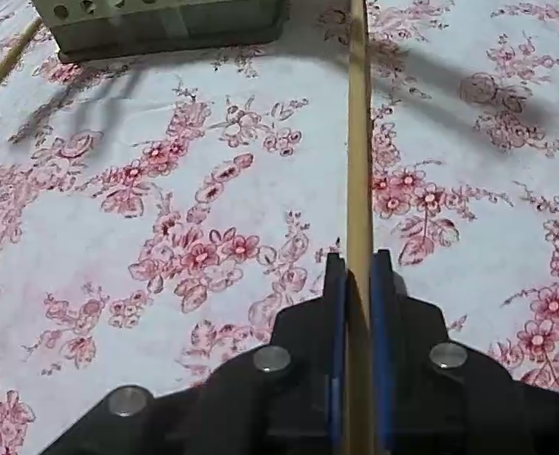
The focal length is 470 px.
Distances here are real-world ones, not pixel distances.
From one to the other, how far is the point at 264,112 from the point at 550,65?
123 millimetres

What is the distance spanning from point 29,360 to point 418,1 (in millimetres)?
230

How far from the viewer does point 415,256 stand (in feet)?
0.444

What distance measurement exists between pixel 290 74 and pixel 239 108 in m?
0.027

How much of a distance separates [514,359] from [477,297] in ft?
0.071

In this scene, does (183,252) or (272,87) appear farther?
(272,87)

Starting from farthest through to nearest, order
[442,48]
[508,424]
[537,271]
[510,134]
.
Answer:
1. [442,48]
2. [510,134]
3. [537,271]
4. [508,424]

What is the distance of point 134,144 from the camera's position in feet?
0.604

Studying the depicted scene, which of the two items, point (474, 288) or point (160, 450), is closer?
point (160, 450)

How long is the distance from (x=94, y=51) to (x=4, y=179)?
0.084 meters

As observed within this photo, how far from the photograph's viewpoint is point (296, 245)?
146 millimetres

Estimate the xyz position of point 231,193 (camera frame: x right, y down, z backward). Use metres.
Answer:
(-0.017, -0.011, -0.161)

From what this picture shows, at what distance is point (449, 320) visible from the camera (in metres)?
0.123

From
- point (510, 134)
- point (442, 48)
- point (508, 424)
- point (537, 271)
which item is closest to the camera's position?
point (508, 424)

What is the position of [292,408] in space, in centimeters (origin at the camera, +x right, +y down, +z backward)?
(0.1, 3.1, -7.5)

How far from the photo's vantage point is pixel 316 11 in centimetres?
21.0

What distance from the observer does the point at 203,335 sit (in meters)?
0.136

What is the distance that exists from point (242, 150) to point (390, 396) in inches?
4.58

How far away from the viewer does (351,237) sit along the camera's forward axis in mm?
138

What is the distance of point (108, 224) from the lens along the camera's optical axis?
165 millimetres

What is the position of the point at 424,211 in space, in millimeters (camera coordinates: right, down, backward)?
(45, -5, -143)

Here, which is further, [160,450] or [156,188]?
[156,188]

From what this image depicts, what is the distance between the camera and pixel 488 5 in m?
0.192
